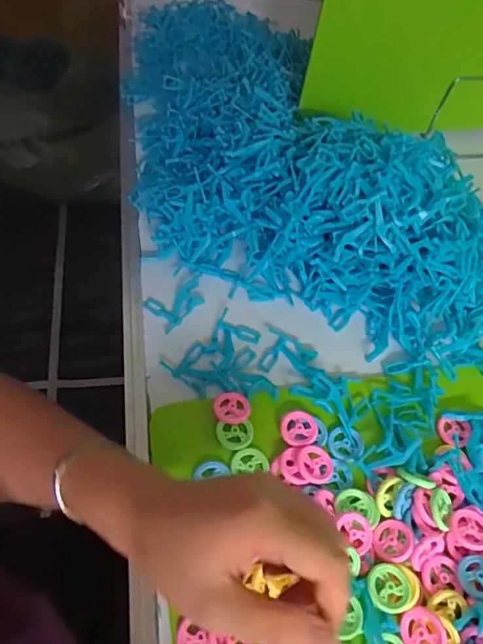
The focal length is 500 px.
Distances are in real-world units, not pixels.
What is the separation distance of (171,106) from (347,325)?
30.3cm

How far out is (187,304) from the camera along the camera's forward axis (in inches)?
18.25

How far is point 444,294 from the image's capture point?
45.9 cm

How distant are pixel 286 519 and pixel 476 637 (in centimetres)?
18.7

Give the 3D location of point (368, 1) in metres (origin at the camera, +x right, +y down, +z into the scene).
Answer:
(0.124, -0.314, 0.492)

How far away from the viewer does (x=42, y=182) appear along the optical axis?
1.089m

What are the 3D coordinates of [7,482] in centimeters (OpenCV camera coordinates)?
(-16.7, 11.5, 35.8)

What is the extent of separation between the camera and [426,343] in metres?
0.463

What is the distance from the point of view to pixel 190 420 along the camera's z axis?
411 mm

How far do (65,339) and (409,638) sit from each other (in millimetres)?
806

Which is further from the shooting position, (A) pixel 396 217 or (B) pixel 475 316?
(B) pixel 475 316

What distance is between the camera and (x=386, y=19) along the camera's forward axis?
1.705ft

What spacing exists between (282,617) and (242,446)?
0.166 metres

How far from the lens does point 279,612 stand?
0.236 metres

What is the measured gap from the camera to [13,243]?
3.565 feet

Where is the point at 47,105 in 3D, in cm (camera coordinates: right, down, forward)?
(-40.3, -45.0, 104.1)

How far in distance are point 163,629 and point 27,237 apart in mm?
928

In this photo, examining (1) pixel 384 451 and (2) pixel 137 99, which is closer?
(1) pixel 384 451

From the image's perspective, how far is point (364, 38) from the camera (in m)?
0.528

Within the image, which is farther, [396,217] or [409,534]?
[396,217]

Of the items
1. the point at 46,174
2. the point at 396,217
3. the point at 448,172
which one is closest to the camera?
the point at 396,217

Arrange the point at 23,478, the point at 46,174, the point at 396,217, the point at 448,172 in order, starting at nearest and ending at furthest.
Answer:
the point at 23,478
the point at 396,217
the point at 448,172
the point at 46,174

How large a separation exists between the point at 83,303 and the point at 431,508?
78.0cm
